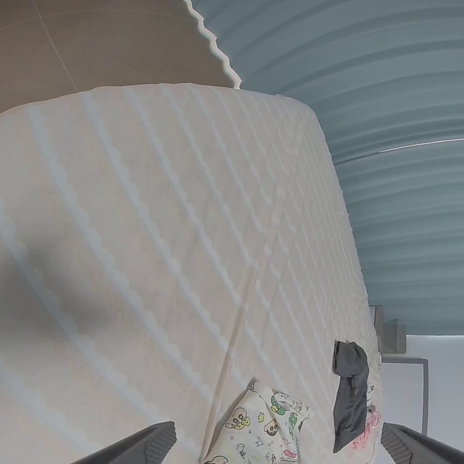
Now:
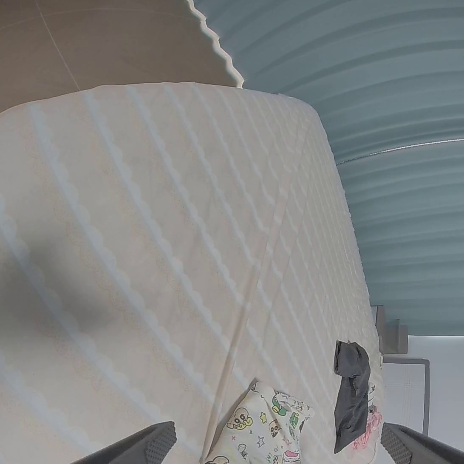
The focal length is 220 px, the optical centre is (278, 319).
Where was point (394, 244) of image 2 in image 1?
[392, 244]
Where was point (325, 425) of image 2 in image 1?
[324, 425]
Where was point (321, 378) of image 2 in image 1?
[320, 378]
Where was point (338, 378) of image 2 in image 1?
[337, 378]
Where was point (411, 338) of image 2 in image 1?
[410, 338]
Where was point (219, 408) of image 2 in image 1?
[217, 408]
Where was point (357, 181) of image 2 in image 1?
[354, 181]
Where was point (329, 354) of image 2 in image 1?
[328, 354]
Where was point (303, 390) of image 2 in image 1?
[301, 390]
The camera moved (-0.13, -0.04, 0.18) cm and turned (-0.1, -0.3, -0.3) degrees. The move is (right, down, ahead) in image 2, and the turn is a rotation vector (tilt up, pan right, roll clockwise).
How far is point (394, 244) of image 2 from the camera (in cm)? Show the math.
In image 1: (392, 244)
Lens distortion: too large to triangulate
Depth by eye ≈ 143.1 cm
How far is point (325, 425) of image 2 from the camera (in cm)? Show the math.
In image 1: (324, 425)
Lens distortion: too large to triangulate
Depth by eye ≈ 75.6 cm
